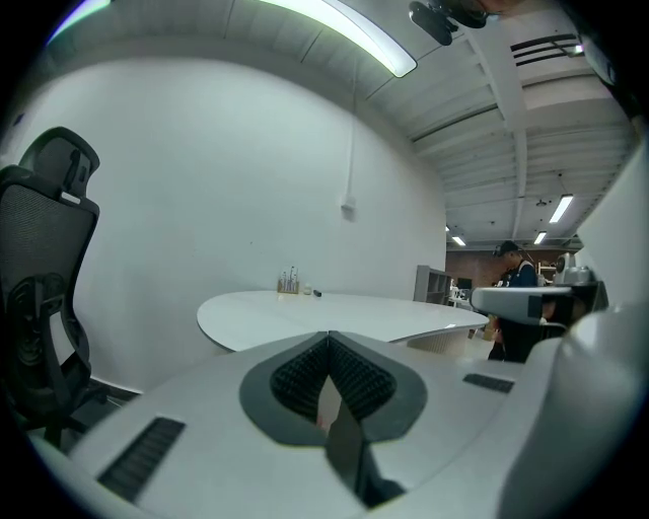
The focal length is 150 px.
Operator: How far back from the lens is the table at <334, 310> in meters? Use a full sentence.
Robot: The z-distance from the camera to the table at <334, 310> is 0.53 meters.
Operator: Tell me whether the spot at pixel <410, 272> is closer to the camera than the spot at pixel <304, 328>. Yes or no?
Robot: No.
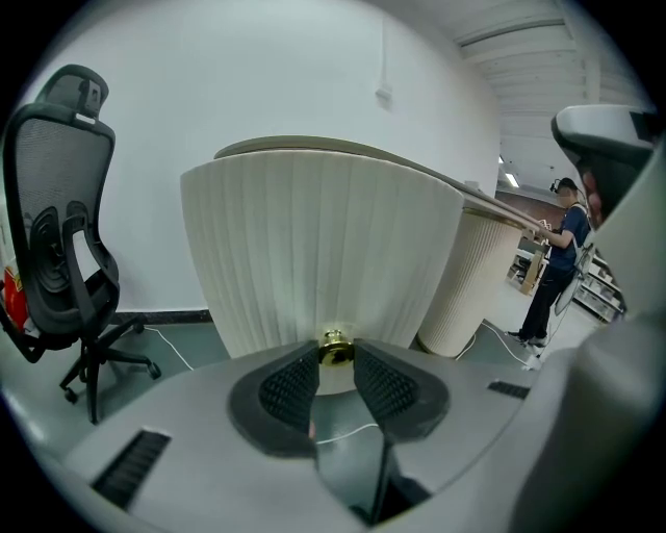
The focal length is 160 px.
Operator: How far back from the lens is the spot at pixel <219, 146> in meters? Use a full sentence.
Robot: The z-distance from the camera to the spot at pixel <219, 146> is 0.45 meters.
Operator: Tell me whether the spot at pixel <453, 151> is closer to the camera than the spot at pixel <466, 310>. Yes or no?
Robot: No.
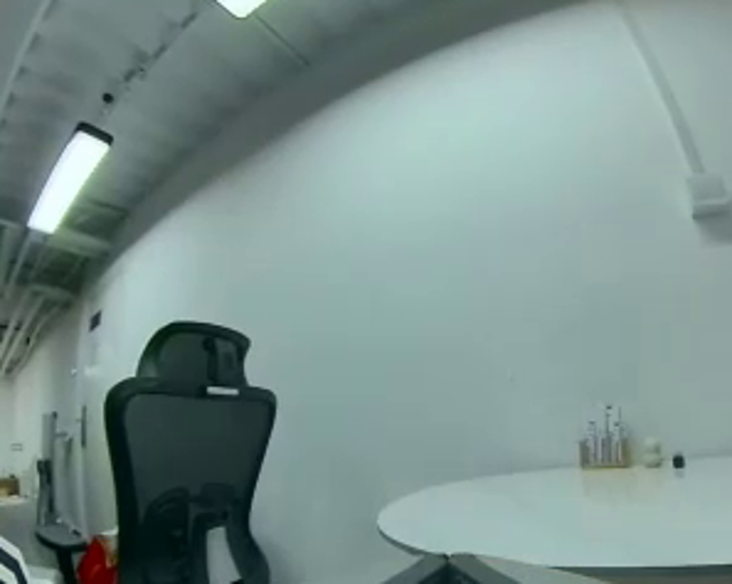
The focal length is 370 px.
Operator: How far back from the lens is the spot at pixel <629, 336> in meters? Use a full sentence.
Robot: The z-distance from the camera to the spot at pixel <629, 336> is 0.65 meters.
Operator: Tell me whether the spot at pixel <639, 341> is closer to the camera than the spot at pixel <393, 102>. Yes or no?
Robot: Yes.
